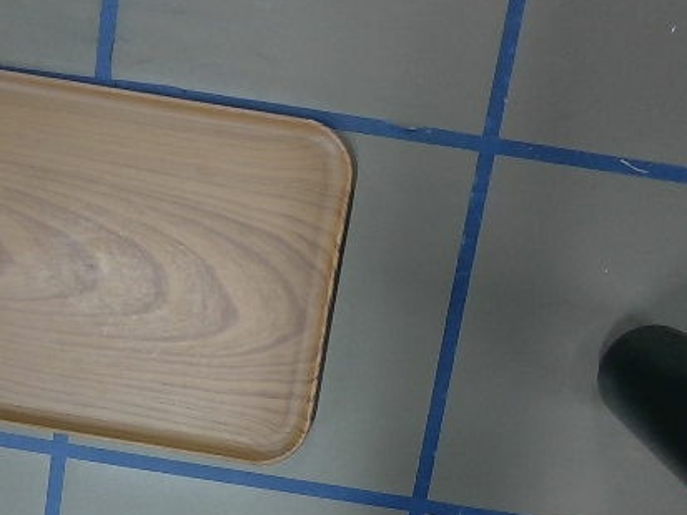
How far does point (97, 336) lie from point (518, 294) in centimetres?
27.4

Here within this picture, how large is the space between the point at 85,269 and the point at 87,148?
0.077 m

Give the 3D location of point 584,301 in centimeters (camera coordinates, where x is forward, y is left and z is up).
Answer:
(50.8, -15.4, -2.9)

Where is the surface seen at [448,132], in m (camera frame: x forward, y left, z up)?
(0.492, -0.065, 0.078)

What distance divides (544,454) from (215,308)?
0.238 m

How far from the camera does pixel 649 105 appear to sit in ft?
1.628

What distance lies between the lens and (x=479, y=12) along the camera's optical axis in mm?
485

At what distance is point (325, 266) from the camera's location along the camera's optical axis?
1.624ft

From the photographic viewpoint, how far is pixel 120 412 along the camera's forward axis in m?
0.499

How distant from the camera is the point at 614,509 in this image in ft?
1.720

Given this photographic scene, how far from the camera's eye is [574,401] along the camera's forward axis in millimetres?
515

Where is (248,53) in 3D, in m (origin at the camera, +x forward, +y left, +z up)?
(0.480, 0.059, 0.126)

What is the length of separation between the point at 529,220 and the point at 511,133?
2.19 inches

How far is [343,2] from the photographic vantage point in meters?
0.480

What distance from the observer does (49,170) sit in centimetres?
48.0

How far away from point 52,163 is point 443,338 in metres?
0.274

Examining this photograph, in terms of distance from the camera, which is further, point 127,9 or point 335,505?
point 335,505

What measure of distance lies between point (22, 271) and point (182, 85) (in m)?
0.158

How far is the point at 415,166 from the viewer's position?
1.617ft
